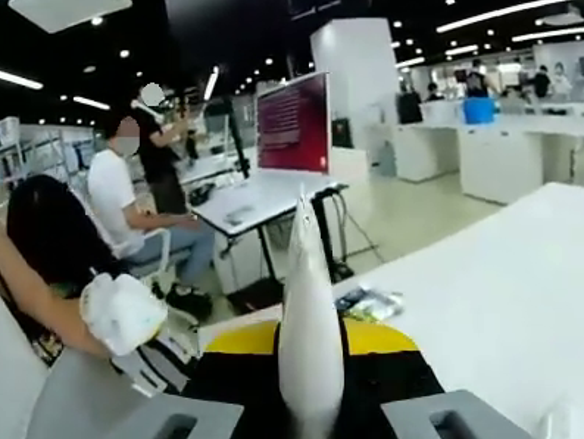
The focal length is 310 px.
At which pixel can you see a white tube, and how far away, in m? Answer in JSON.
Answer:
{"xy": [311, 383], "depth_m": 0.071}

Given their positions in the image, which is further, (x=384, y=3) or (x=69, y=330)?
(x=384, y=3)

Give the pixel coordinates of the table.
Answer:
(574, 310)

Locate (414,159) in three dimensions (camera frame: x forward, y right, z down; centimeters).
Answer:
(353.6, 148.5, -70.8)

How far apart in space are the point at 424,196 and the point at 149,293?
127.94 inches

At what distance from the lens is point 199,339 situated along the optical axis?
52.5 centimetres

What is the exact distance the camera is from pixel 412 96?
3309 millimetres

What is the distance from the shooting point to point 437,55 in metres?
4.434

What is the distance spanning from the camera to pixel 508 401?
253mm

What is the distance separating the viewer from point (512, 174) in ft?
7.270

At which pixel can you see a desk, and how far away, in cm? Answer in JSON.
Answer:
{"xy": [265, 201], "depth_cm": 65.3}

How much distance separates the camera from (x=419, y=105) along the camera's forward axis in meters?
3.197

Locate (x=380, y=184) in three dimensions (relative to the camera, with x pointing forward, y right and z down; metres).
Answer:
(3.862, 1.129, -0.434)

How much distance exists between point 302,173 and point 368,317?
0.371 meters

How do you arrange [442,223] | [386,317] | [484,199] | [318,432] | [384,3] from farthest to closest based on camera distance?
1. [384,3]
2. [484,199]
3. [442,223]
4. [386,317]
5. [318,432]

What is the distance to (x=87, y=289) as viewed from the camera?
0.230 metres

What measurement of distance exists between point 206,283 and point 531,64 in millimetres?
6131

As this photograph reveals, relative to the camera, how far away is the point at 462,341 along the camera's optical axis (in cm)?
37.8

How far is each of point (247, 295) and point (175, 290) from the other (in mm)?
452

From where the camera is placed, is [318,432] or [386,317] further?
[386,317]
